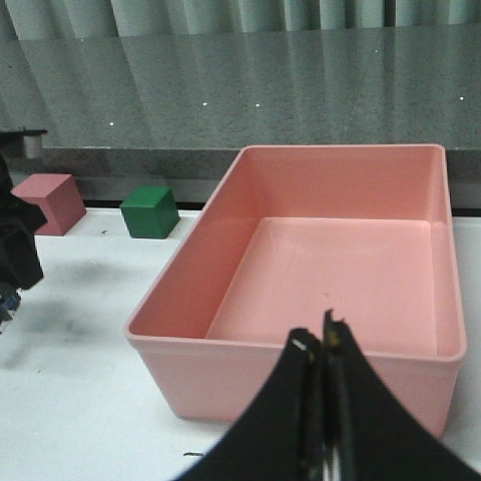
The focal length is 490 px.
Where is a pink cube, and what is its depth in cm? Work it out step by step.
Pixel: (52, 192)
Edges: (37, 174), (68, 228)
Size in the image = √((68 − 37)² + (228 − 174)²) = 62 px
True size ≈ 8.7 cm
Depth = focal length × true size ÷ size in the image = 490 × 8.7 ÷ 62 = 68.8 cm
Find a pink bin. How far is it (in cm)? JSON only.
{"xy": [307, 230], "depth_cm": 61.7}
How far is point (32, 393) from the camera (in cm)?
44.6
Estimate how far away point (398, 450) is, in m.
0.067
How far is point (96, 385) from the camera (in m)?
0.448
